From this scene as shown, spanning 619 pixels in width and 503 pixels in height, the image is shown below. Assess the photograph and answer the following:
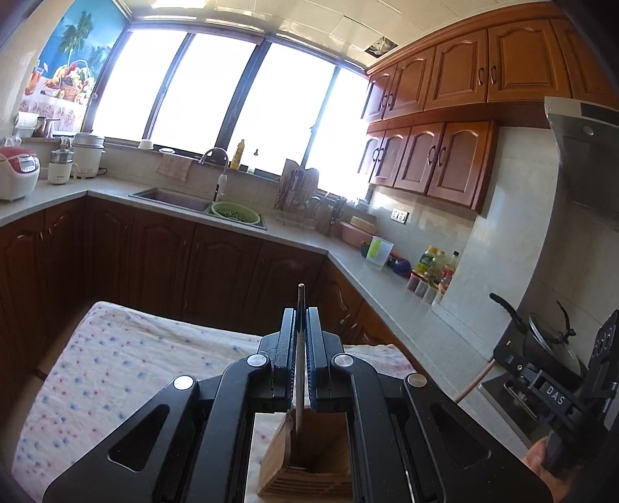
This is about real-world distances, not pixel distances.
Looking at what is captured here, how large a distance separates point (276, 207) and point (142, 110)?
4.705 feet

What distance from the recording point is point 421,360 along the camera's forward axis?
540mm

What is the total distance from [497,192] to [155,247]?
1607 millimetres

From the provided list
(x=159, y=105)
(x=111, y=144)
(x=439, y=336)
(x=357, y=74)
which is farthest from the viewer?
(x=357, y=74)

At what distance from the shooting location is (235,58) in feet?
4.645

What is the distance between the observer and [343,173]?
1.933 metres

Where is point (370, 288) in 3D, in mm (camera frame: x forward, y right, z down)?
(934, 296, 138)

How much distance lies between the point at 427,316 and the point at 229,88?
2004mm

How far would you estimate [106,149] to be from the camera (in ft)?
4.180

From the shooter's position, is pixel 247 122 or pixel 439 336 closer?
pixel 439 336

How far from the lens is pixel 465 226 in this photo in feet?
3.413

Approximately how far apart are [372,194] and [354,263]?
106.1 centimetres

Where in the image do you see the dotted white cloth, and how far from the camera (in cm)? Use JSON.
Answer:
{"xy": [128, 367], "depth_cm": 29.1}

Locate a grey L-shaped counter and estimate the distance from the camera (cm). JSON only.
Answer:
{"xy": [391, 293], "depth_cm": 94.3}

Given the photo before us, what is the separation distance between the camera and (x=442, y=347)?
23.59 inches

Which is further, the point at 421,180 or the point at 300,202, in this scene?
the point at 300,202

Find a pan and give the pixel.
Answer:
(549,344)

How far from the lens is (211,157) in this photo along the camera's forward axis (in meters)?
1.547

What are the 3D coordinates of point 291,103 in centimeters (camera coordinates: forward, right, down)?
(165.9, -4.8, -121.6)

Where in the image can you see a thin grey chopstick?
(300, 387)

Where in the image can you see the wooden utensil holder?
(309, 460)

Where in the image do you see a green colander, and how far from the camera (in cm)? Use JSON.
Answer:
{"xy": [236, 212], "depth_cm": 137.6}

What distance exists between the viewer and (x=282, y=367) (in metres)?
0.076
